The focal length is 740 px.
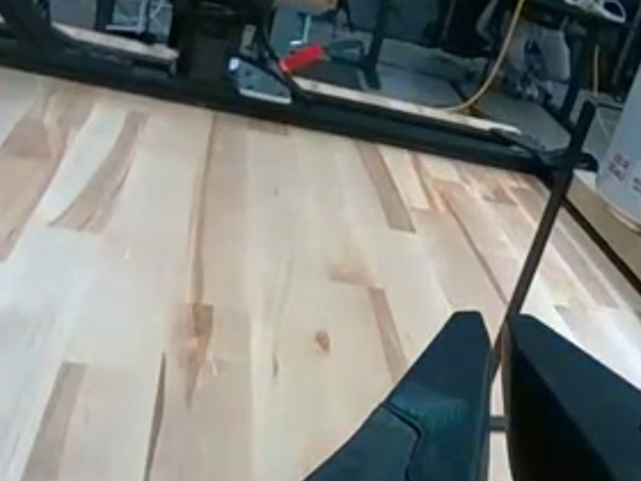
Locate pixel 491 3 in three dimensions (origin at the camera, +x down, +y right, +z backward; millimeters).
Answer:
(-1378, 990, -4208)

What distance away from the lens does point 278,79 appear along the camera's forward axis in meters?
0.749

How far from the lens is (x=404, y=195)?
1.948 ft

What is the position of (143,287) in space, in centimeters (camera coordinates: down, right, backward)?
(2.4, -8.9, -40.3)

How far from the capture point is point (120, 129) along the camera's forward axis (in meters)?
0.581

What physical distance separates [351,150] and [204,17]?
0.199 metres

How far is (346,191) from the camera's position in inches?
22.74

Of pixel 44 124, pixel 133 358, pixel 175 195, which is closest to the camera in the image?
pixel 133 358

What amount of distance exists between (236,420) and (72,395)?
0.067m

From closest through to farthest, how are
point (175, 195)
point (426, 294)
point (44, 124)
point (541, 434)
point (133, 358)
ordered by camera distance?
point (541, 434), point (133, 358), point (426, 294), point (175, 195), point (44, 124)

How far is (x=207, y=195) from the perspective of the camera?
51.3 cm

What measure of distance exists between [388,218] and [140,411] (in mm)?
266

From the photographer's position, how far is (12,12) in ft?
2.337

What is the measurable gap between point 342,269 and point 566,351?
377 mm

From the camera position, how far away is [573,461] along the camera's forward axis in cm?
6.8

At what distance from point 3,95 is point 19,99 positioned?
13 millimetres

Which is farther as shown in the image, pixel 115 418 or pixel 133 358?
pixel 133 358

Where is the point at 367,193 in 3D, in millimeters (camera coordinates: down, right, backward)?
(-37, 38, -581)

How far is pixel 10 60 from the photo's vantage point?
0.692 metres

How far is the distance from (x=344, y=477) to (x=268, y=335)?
32.8cm

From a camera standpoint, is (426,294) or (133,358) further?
(426,294)

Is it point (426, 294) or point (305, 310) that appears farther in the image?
point (426, 294)

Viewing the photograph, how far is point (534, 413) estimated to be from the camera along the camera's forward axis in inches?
3.20
